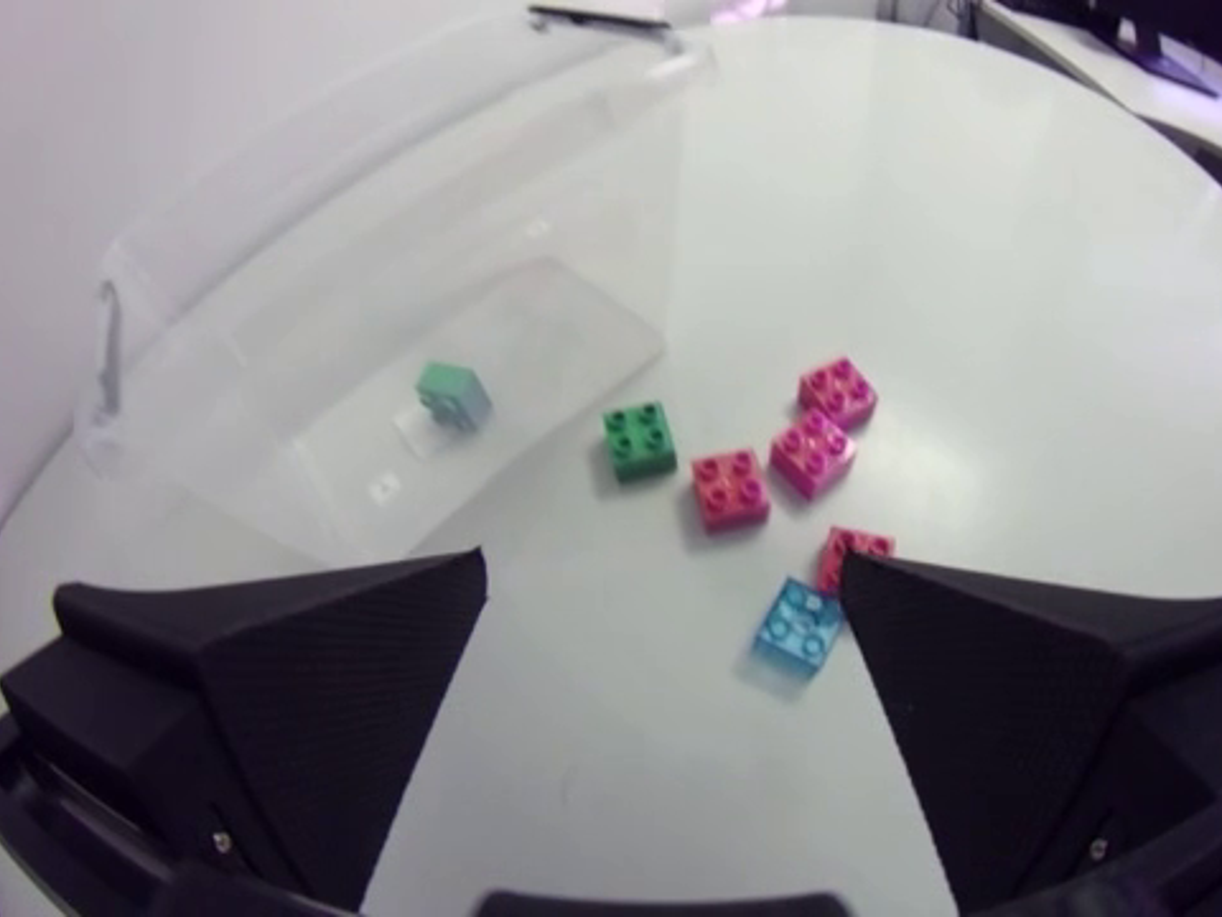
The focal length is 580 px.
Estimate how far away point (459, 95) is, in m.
0.294
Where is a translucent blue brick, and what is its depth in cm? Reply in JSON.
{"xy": [800, 625], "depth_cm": 22.7}
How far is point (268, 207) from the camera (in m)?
0.248
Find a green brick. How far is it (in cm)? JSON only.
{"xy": [637, 424], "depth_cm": 29.3}
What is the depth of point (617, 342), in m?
0.307
